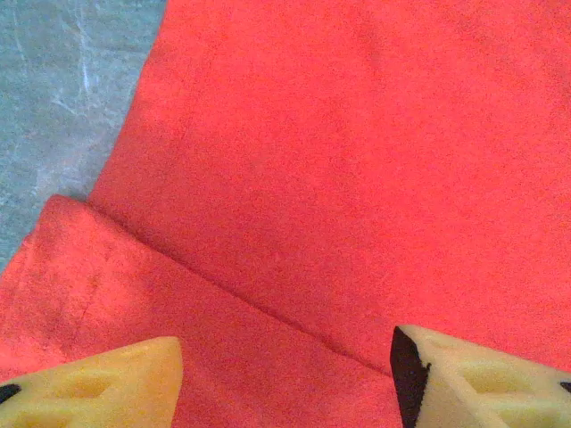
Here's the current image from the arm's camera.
**Question:** Along the approach axis, how far is the red cloth @ (342, 168) ahead of the jaws? In inches, please. Round it.
**Answer:** 2

**Question:** So is the red cloth @ (342, 168) left of the fingers, or right of them?
**Answer:** right

